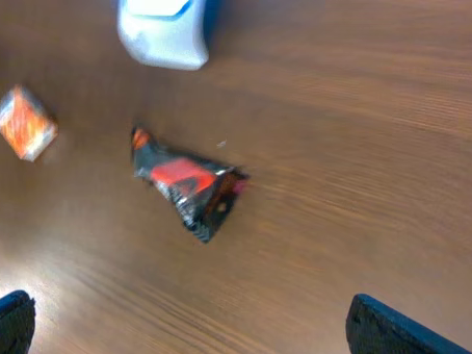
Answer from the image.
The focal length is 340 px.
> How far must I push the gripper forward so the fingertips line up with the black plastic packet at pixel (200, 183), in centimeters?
23.9
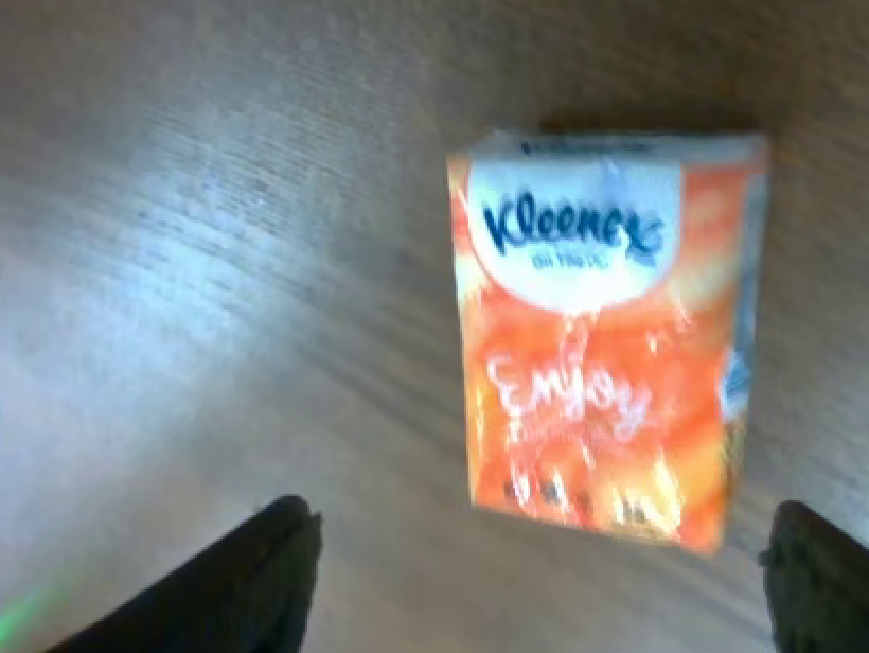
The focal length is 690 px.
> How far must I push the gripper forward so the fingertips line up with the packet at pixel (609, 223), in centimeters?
3.2
